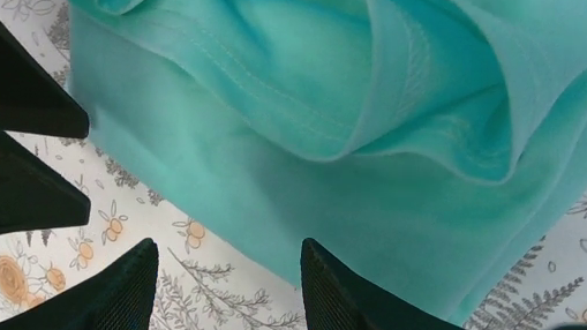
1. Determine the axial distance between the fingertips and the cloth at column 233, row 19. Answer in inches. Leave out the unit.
3.0
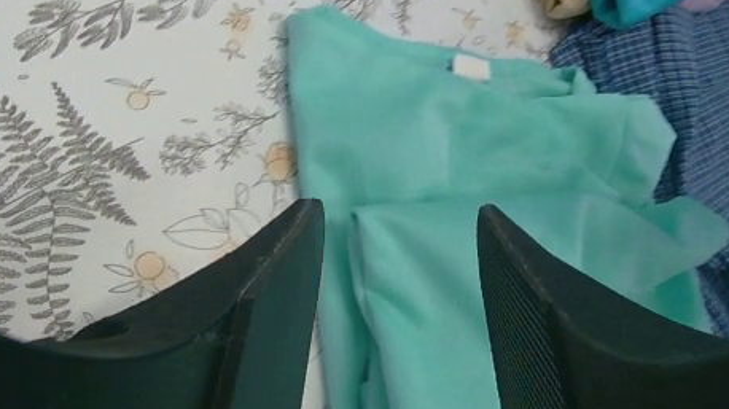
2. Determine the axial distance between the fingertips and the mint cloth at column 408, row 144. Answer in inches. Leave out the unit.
4.1
